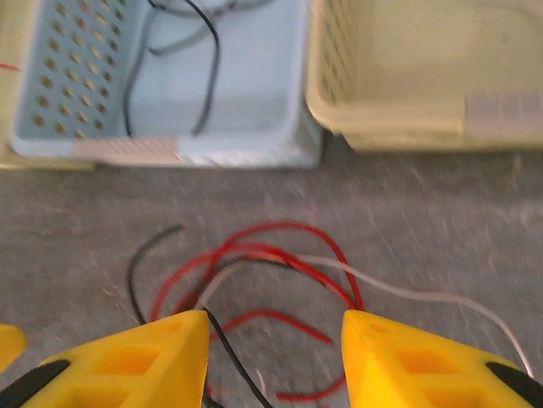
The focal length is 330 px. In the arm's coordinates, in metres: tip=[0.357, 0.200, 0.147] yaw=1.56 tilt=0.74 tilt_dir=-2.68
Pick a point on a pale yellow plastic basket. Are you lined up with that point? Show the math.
Pale yellow plastic basket: pixel (408, 74)
Where the gripper would land if lowered vertically: (352, 292)
Offset right in the image ≈ 0.043 m
Offset up in the image ≈ 0.139 m
Image right, in the arm's axes = (cos(yaw), sin(yaw)) = (cos(1.56), sin(1.56)) = (0.011, 1.000)
Image up, in the arm's axes = (-sin(yaw), cos(yaw)) = (-1.000, 0.011)
Move = offset right * image right + offset up * image up = 0.043 * (0.011, 1.000) + 0.139 * (-1.000, 0.011) = (-0.139, 0.045) m
New position = tip + move = (0.357, 0.200) + (-0.139, 0.045) = (0.218, 0.245) m
Length of the move = sqrt((-0.139)^2 + 0.045^2) = 0.146 m
Lined up (within 0.02 m)? 0.146 >= 0.02, so no
